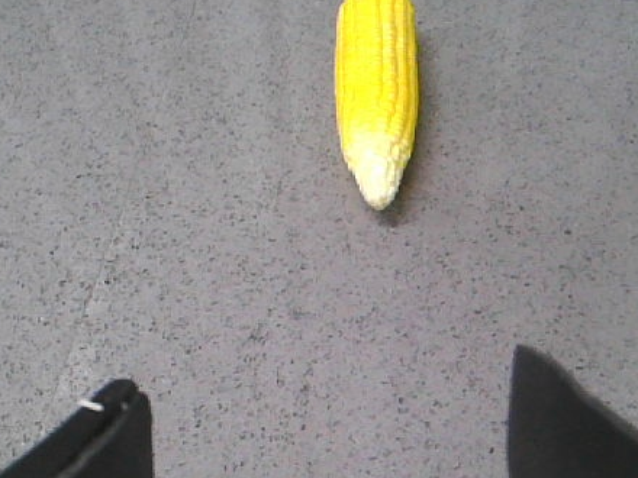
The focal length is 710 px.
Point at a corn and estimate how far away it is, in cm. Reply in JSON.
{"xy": [374, 51], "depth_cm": 40.5}
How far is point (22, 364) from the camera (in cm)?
32.1
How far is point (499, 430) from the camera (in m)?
0.293
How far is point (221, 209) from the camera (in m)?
0.386
